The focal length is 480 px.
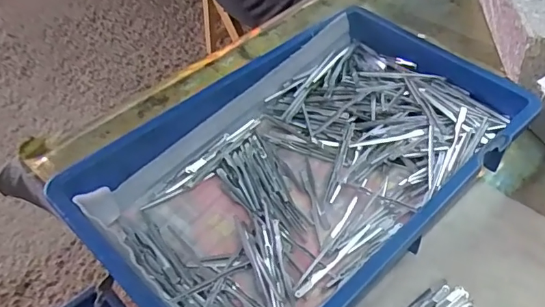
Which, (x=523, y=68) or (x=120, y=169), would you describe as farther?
(x=523, y=68)

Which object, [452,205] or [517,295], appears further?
[452,205]

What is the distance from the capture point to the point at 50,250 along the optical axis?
1.115 meters

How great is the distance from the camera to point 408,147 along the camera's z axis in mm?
510

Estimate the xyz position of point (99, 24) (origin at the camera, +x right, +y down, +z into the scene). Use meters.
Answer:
(-0.506, -0.383, 1.568)

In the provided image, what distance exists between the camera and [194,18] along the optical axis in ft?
5.219

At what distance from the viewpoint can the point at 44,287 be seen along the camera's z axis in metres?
1.079

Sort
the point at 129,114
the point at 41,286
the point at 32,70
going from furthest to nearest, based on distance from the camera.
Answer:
the point at 32,70, the point at 41,286, the point at 129,114

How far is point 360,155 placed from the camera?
1.768ft

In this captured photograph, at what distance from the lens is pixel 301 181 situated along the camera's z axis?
0.527 metres

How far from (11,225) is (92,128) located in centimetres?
65.3

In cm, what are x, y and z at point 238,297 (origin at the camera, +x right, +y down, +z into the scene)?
(-3.0, 13.1, 44.3)

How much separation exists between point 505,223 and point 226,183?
29.9 centimetres

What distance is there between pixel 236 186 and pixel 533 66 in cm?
38.9

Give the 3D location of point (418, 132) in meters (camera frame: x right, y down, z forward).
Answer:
(0.162, -0.024, 0.520)

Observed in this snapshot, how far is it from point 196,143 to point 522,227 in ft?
1.182

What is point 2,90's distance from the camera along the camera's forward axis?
1.402 m

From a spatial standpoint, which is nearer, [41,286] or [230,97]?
[230,97]

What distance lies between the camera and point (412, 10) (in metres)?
0.737

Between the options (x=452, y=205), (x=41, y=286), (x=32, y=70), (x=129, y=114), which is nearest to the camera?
(x=452, y=205)

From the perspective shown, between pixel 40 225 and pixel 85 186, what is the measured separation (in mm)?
758

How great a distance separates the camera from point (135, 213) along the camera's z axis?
52.2 cm

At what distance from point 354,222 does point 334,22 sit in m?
0.261
